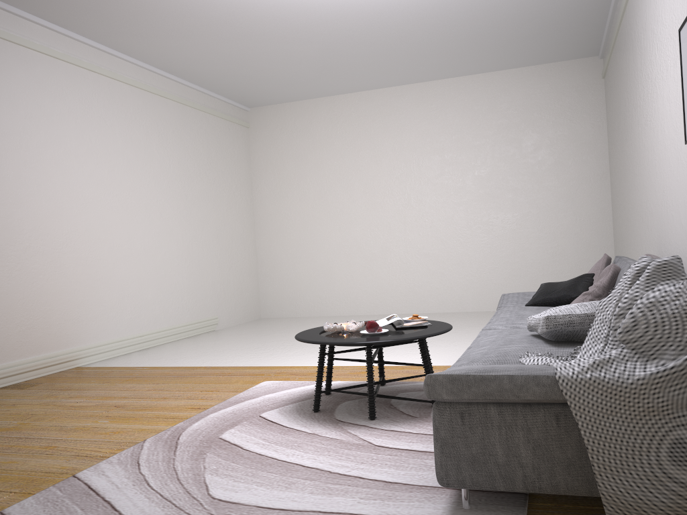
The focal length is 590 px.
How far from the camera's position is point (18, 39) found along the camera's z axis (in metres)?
5.16

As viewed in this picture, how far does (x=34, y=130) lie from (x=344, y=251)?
4.42 meters

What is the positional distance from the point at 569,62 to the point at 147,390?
641cm

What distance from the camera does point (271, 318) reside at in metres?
8.93

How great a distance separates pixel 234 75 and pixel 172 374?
4.08 metres

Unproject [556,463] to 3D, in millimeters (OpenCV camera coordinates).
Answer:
(600, 651, 1882)

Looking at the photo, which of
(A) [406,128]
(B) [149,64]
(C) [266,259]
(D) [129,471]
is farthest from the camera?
(C) [266,259]

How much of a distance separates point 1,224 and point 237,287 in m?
3.84

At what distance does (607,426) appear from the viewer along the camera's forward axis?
5.82 ft

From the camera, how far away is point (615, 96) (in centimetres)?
644

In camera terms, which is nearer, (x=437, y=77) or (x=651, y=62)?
(x=651, y=62)

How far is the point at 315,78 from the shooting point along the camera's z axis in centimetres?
776

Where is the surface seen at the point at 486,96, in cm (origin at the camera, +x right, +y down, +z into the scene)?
(160, -217, 800)

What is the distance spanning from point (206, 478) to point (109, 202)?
14.5ft

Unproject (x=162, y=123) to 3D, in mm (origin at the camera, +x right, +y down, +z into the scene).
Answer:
(-2435, -1595, 7048)

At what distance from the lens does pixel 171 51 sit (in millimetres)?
6434

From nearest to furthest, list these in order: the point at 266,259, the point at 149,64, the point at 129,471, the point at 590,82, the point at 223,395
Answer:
the point at 129,471 → the point at 223,395 → the point at 149,64 → the point at 590,82 → the point at 266,259

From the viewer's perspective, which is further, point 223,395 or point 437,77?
point 437,77

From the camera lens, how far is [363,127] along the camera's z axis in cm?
853

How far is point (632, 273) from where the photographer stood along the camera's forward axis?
2071mm

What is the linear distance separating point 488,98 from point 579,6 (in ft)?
7.13

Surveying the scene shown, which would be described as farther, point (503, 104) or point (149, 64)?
point (503, 104)

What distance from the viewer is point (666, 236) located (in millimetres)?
4003
